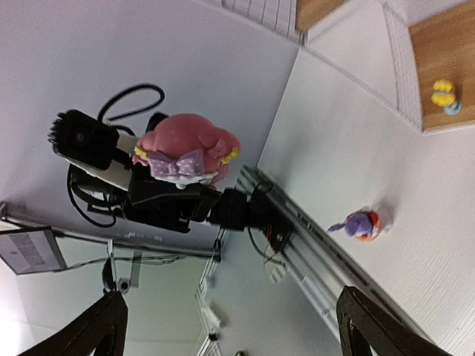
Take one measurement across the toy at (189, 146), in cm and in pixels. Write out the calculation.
Physical size: about 3.8 cm
Opposite edges: (169, 181), (205, 119)
Apparent size = sqrt((205 - 169)^2 + (181 - 119)^2) = 72 px
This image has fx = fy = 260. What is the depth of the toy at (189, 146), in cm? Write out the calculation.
Depth = focal length * physical size / apparent size = 260 * 3.8 / 72 = 13.7 cm
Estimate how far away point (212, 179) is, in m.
0.14
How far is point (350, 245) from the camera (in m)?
0.38
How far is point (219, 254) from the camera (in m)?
0.82
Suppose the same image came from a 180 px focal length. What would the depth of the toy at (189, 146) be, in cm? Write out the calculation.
Depth = focal length * physical size / apparent size = 180 * 3.8 / 72 = 9.5 cm
